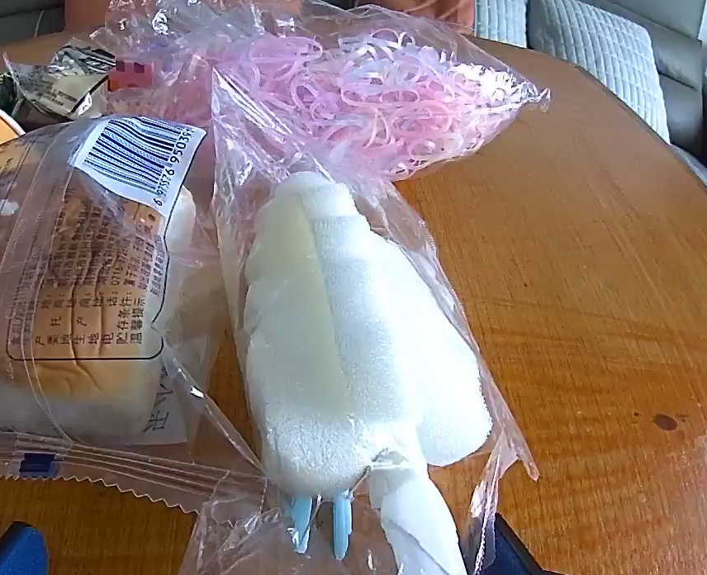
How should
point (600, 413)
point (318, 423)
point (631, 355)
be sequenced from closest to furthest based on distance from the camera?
1. point (318, 423)
2. point (600, 413)
3. point (631, 355)

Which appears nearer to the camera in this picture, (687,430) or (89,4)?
(687,430)

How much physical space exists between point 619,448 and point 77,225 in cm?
16.6

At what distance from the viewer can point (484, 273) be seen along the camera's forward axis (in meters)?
0.192

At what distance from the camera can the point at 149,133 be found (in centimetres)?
12.7

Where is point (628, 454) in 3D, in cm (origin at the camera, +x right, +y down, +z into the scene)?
(9.2, 4.8, 14.1)

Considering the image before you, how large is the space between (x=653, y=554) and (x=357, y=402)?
0.380 feet

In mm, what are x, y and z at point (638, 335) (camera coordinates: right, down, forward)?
(117, 14, 184)

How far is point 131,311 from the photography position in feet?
0.307

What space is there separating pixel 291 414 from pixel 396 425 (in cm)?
1.6

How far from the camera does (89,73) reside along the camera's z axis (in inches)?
9.42

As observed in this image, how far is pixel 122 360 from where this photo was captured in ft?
0.295

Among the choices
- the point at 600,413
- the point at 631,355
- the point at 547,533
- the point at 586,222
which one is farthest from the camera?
the point at 586,222

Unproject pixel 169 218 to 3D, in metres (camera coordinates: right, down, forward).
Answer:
(-0.041, -0.017, 0.111)

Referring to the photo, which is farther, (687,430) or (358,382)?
(687,430)

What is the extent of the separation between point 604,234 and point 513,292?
0.087 m

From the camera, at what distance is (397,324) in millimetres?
84

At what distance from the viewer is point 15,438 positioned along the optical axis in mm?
89

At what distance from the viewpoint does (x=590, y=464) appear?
0.137m

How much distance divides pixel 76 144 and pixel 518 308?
153 millimetres

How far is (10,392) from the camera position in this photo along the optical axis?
83 mm
